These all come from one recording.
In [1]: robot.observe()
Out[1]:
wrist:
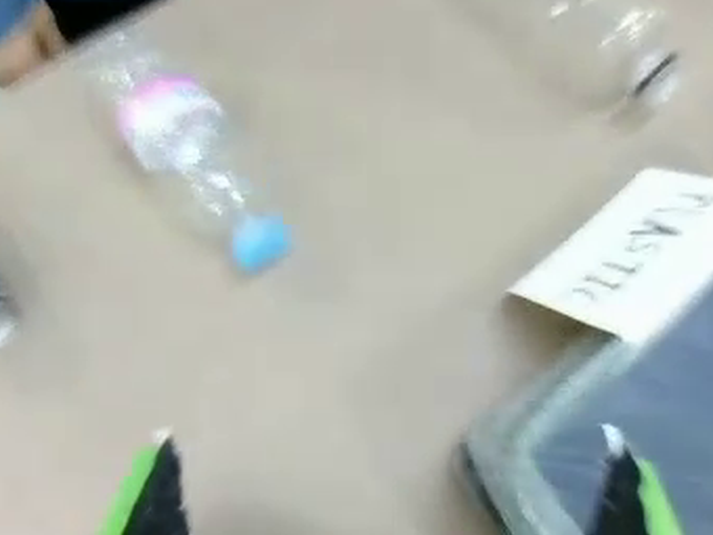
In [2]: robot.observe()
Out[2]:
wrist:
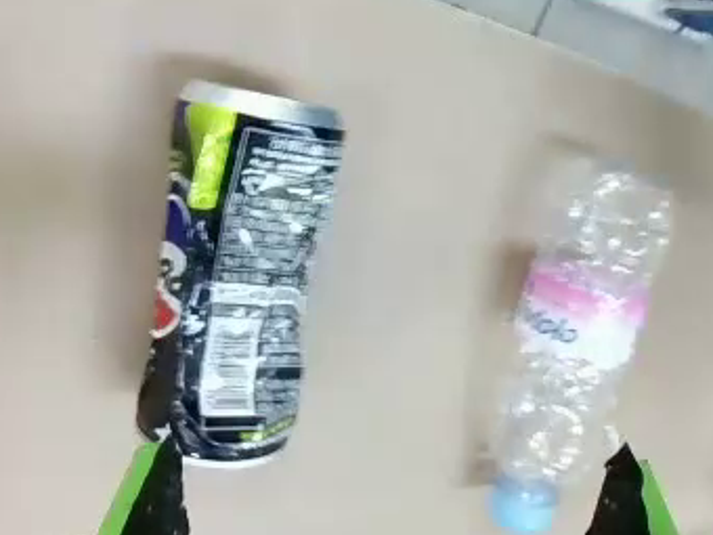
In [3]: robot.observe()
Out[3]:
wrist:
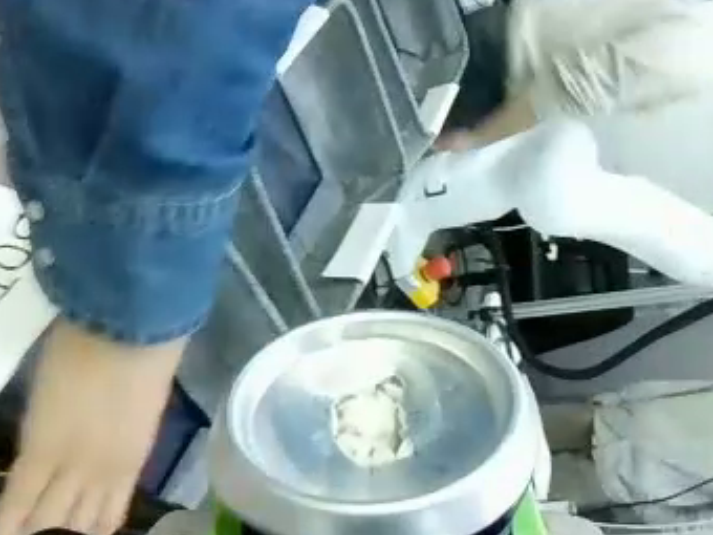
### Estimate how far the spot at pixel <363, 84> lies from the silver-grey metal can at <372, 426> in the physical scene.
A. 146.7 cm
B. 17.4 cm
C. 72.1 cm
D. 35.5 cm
C. 72.1 cm

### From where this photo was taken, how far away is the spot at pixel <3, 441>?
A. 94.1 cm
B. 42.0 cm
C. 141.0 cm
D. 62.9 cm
B. 42.0 cm

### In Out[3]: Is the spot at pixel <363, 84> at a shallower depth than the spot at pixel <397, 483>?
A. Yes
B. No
B. No

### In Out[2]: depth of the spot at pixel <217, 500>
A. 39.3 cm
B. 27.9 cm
B. 27.9 cm

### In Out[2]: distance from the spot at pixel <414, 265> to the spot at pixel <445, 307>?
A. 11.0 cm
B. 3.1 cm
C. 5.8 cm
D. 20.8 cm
B. 3.1 cm

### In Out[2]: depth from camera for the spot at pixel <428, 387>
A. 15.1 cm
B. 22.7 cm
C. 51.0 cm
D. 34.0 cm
D. 34.0 cm

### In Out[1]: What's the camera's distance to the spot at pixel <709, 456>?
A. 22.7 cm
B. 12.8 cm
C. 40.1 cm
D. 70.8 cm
C. 40.1 cm

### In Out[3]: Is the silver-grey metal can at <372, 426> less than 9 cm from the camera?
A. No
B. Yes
A. No

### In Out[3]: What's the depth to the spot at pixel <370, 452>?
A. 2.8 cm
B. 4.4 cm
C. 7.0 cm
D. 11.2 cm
D. 11.2 cm

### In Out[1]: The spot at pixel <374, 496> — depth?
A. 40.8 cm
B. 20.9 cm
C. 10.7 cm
A. 40.8 cm

